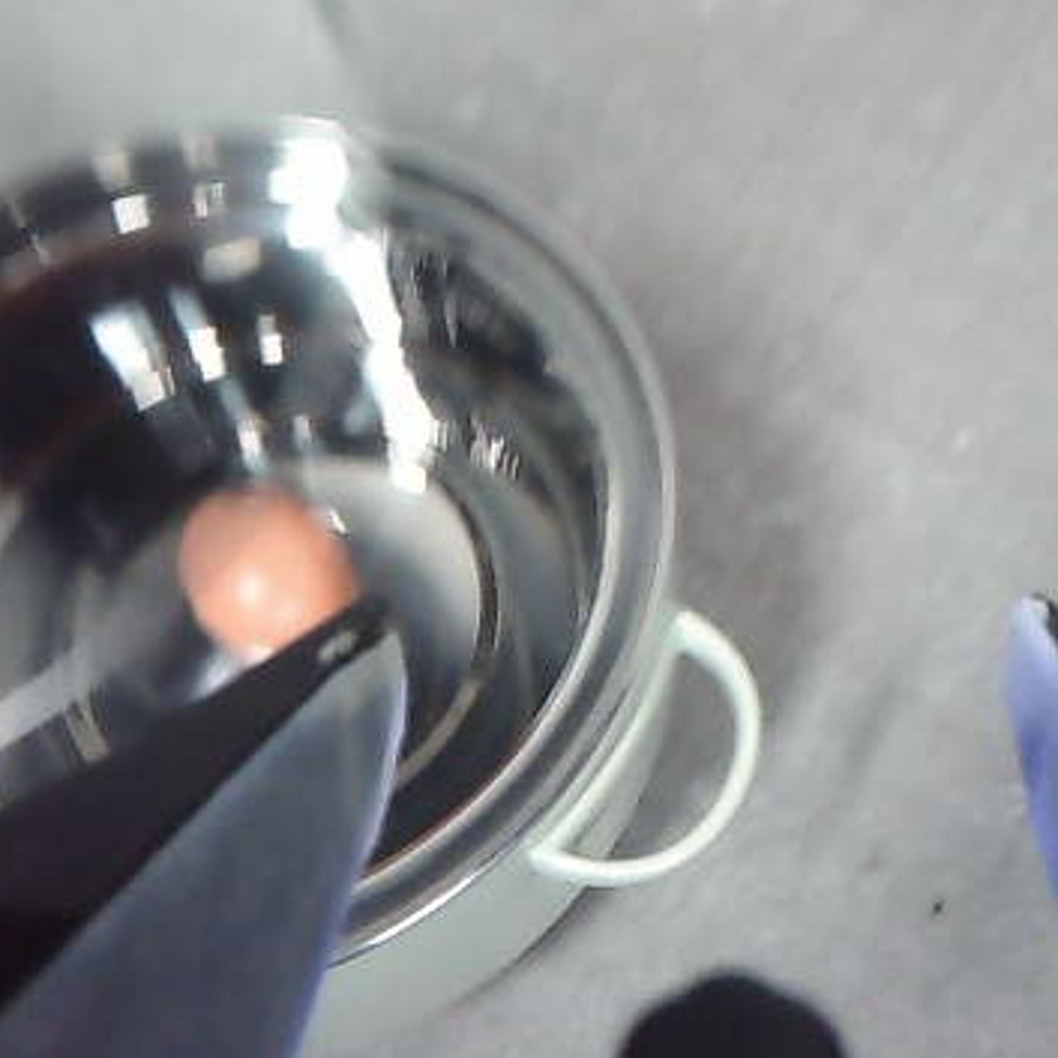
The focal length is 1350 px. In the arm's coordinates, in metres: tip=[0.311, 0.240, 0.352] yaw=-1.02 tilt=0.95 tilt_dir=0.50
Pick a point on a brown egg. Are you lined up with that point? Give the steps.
Brown egg: pixel (262, 567)
Where the gripper would land if lowered vertically: (606, 1050)
Offset right in the image ≈ -0.107 m
Offset up in the image ≈ 0.111 m
Image right, in the arm's axes = (cos(yaw), sin(yaw)) = (cos(-1.02), sin(-1.02)) = (0.523, -0.852)
Image up, in the arm's axes = (-sin(yaw), cos(yaw)) = (0.852, 0.523)
Move = offset right × image right + offset up × image up = -0.107 × (0.523, -0.852) + 0.111 × (0.852, 0.523) = (0.039, 0.149) m
Goal = tip + move = (0.311, 0.240) + (0.039, 0.149) = (0.350, 0.389) m
Length of the move = √(0.039² + 0.149²) = 0.154 m
Lined up (within 0.02 m)? 0.154 ≥ 0.02, so no
